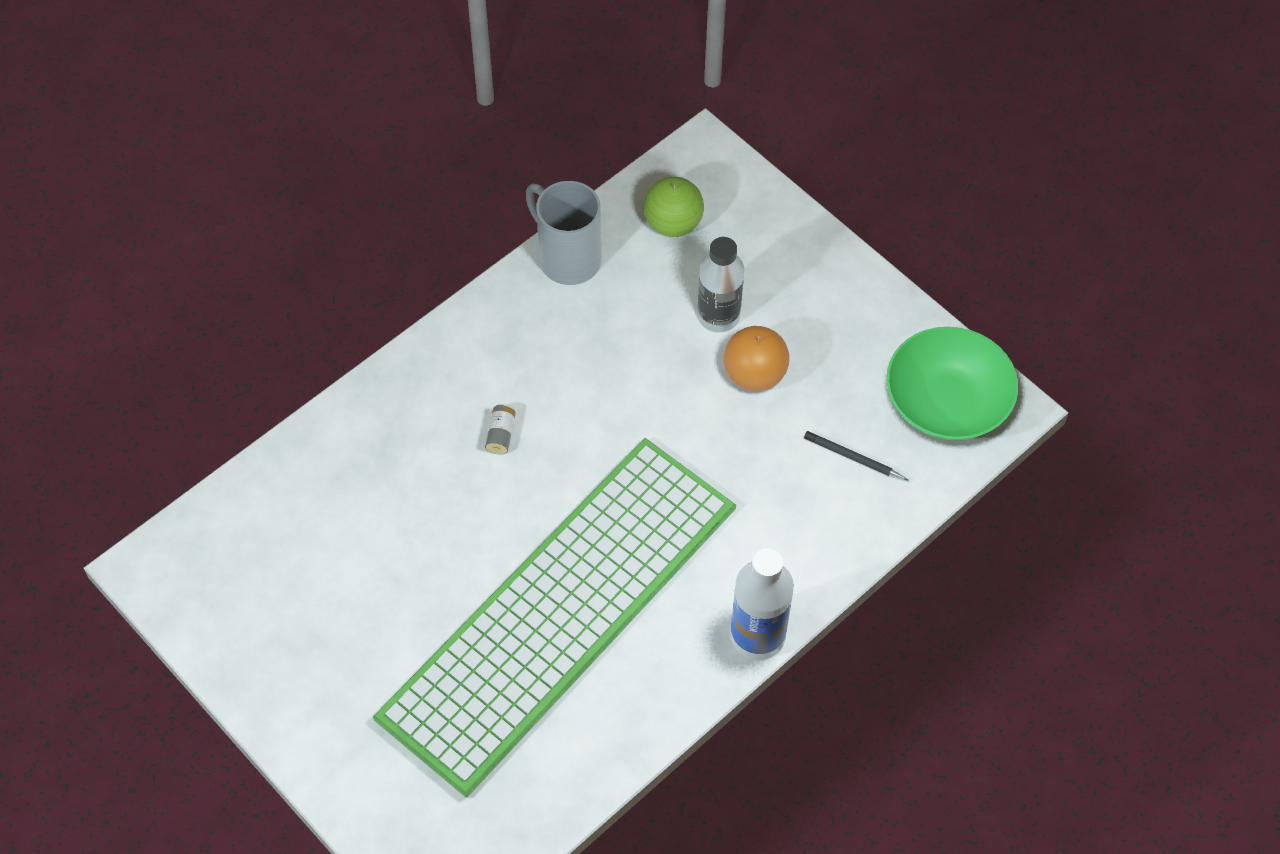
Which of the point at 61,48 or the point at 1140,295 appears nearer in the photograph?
the point at 1140,295

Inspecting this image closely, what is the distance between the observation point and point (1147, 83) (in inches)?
136.45

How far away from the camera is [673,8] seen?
3542mm

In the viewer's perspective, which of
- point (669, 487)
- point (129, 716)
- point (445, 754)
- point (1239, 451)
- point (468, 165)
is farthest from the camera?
point (468, 165)

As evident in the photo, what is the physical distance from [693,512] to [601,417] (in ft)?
0.536

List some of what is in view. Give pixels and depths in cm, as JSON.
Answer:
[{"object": "pen", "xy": [852, 455], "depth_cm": 228.7}]

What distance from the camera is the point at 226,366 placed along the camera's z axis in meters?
3.176

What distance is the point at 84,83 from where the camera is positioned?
3.451 metres

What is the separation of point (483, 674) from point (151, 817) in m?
0.881

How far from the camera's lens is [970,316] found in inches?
127.19

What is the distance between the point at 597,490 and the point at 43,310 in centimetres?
133.4

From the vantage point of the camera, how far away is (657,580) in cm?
220.4

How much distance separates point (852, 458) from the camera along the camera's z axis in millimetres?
2288

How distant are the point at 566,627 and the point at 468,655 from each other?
10.6cm

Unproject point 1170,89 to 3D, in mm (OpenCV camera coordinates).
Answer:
(887, -564, 3460)

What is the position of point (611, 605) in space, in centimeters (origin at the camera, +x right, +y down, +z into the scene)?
(-3.0, 18.8, 218.5)

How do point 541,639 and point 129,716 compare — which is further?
point 129,716

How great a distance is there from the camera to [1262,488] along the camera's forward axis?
308.1 cm
